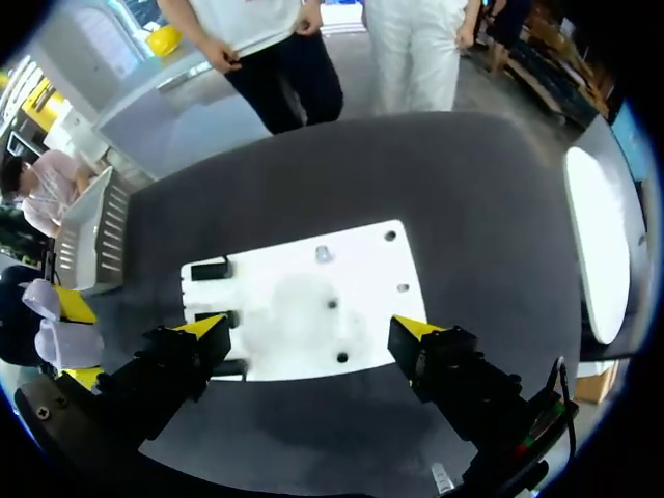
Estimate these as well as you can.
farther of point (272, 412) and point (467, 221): Point (467, 221)
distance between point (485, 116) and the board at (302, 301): 47 centimetres
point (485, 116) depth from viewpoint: 29 centimetres
